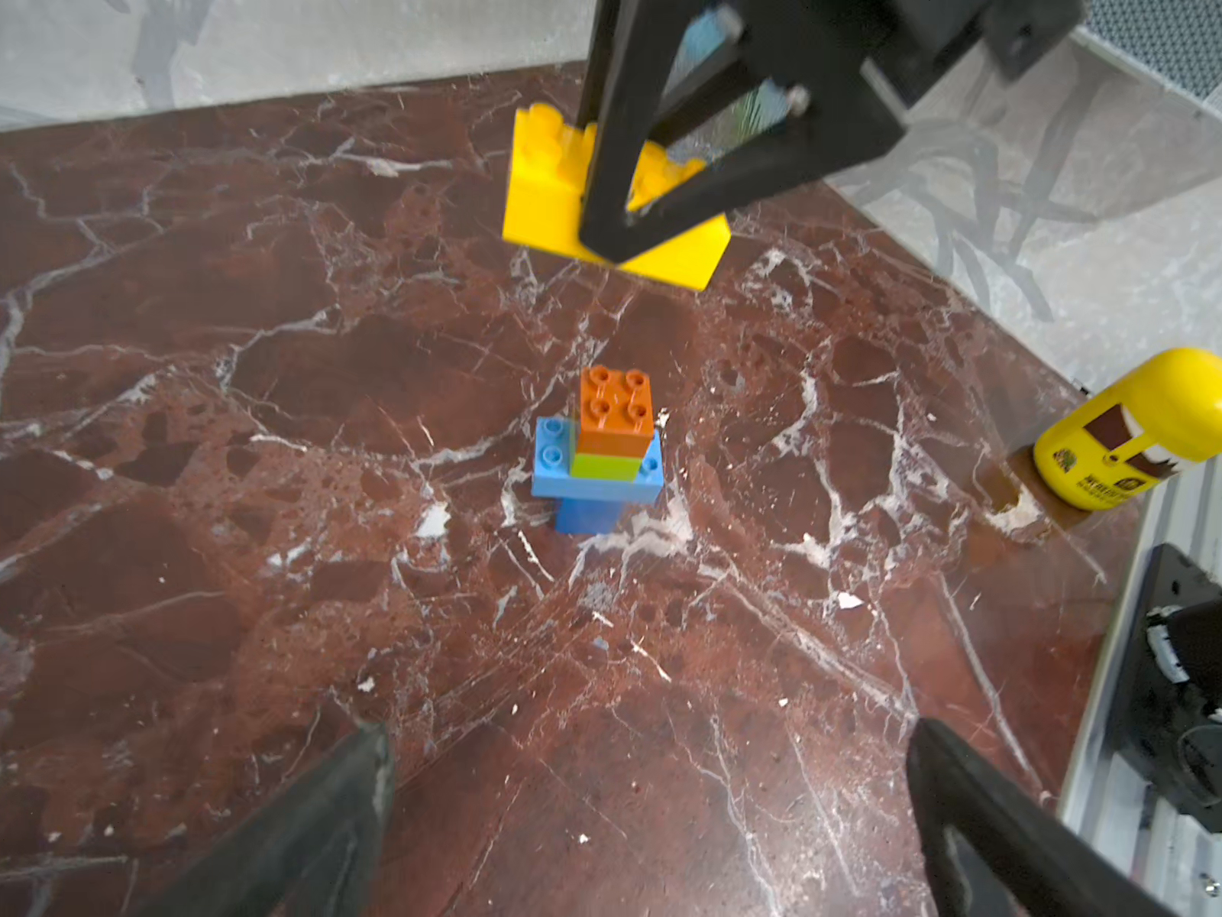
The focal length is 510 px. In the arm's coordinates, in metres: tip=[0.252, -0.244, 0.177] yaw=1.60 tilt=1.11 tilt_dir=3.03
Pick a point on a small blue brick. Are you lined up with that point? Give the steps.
Small blue brick: at (587, 517)
Going straight down, the gripper lands at: (548, 807)
Gap right in the image ~ 0.006 m
Gap up in the image ~ 0.123 m
Image right, in the arm's axes = (cos(yaw), sin(yaw)) = (cos(1.60), sin(1.60)) = (-0.029, 1.000)
Image up, in the arm's axes = (-sin(yaw), cos(yaw)) = (-1.000, -0.029)
Move = gap right * image right + gap up * image up = 0.006 * (-0.029, 1.000) + 0.123 * (-1.000, -0.029) = (-0.123, 0.002) m
New position = tip + move = (0.252, -0.244) + (-0.123, 0.002) = (0.129, -0.242) m
Length of the move = sqrt((-0.123)**2 + 0.002**2) = 0.123 m
Lined up (within 0.02 m)? 0.123 >= 0.02, so no
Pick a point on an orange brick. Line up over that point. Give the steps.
Orange brick: at (618, 425)
Going straight down, the gripper lands at: (548, 807)
Gap right in the image ~ 0.006 m
Gap up in the image ~ 0.124 m
Image right, in the arm's axes = (cos(yaw), sin(yaw)) = (cos(1.60), sin(1.60)) = (-0.029, 1.000)
Image up, in the arm's axes = (-sin(yaw), cos(yaw)) = (-1.000, -0.029)
Move = gap right * image right + gap up * image up = 0.006 * (-0.029, 1.000) + 0.124 * (-1.000, -0.029) = (-0.124, 0.002) m
New position = tip + move = (0.252, -0.244) + (-0.124, 0.002) = (0.128, -0.242) m
Length of the move = sqrt((-0.124)**2 + 0.002**2) = 0.124 m
Lined up to begin with (within 0.02 m)? 0.124 >= 0.02, so no
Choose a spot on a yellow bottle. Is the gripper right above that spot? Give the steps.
Yellow bottle: at (1183, 406)
Going straight down, the gripper lands at: (548, 807)
Gap right in the image ~ 0.388 m
Gap up in the image ~ 0.210 m
Image right, in the arm's axes = (cos(yaw), sin(yaw)) = (cos(1.60), sin(1.60)) = (-0.029, 1.000)
Image up, in the arm's axes = (-sin(yaw), cos(yaw)) = (-1.000, -0.029)
Move = gap right * image right + gap up * image up = 0.388 * (-0.029, 1.000) + 0.210 * (-1.000, -0.029) = (-0.221, 0.382) m
New position = tip + move = (0.252, -0.244) + (-0.221, 0.382) = (0.031, 0.138) m
Length of the move = sqrt((-0.221)**2 + 0.382**2) = 0.441 m
Lined up (within 0.02 m)? 0.441 >= 0.02, so no
